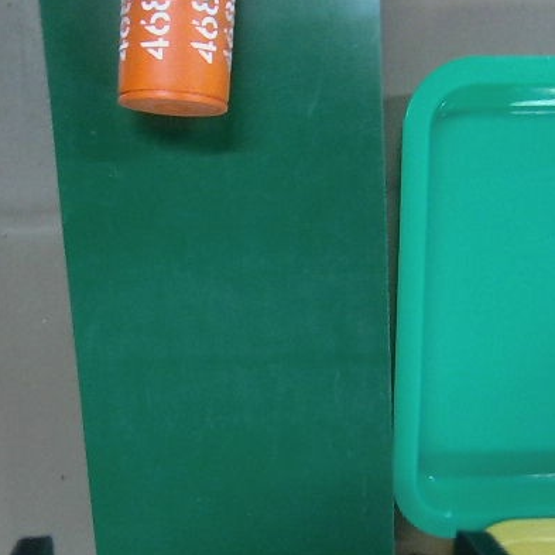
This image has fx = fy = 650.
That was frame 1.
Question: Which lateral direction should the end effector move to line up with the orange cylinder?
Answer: Left.

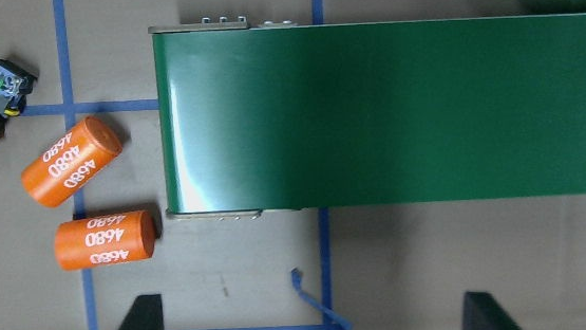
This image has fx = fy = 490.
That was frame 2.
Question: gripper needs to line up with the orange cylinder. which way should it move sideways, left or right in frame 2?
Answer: Left.

